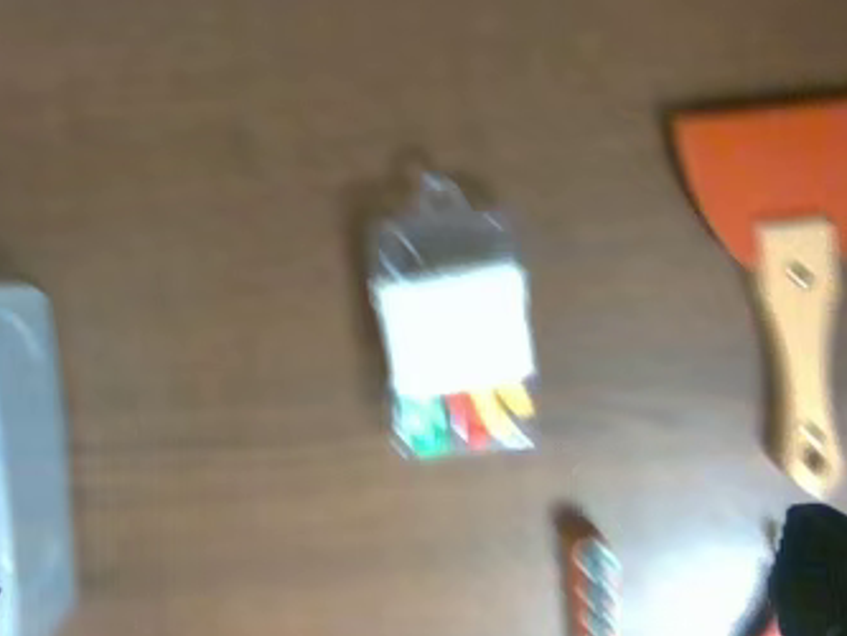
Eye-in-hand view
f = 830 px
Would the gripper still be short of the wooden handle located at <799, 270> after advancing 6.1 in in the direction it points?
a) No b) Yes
b) Yes
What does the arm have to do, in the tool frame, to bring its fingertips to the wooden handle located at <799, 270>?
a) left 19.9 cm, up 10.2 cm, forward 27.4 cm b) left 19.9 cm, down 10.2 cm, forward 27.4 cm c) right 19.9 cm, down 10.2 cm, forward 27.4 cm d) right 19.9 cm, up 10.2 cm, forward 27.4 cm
c) right 19.9 cm, down 10.2 cm, forward 27.4 cm
